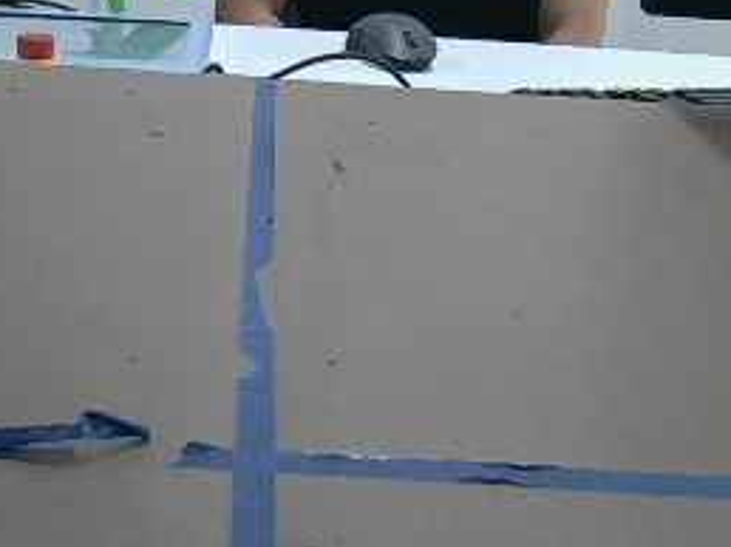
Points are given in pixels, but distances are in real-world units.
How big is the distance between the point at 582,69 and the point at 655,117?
0.620m

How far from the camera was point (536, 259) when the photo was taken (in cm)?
46.5

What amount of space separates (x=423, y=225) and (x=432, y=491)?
0.634 ft

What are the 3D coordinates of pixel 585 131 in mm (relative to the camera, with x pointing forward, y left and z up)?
(633, -102, 66)

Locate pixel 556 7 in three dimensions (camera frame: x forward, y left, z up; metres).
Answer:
(1.646, -0.230, 0.322)

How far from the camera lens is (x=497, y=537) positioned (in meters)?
0.290

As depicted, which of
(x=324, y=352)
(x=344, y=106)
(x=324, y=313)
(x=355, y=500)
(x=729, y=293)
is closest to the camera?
(x=355, y=500)

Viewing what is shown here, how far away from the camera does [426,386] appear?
1.174 ft

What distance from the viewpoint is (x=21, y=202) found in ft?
1.535

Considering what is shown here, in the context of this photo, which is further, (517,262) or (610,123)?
(610,123)

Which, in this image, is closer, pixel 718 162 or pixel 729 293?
pixel 729 293

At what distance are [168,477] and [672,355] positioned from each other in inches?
6.65

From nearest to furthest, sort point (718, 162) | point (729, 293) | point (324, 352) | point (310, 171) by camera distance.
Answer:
point (324, 352), point (729, 293), point (310, 171), point (718, 162)

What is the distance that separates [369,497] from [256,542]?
34mm

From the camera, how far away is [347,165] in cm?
54.7

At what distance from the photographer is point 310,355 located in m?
0.370

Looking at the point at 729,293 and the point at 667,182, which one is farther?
the point at 667,182

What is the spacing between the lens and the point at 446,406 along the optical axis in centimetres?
34.8

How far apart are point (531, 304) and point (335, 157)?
161 mm

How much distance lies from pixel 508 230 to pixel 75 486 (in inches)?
9.39

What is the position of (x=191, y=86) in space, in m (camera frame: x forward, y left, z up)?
(0.650, 0.086, 0.092)

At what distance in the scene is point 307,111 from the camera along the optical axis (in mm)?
624

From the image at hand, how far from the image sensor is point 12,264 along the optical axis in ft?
1.351
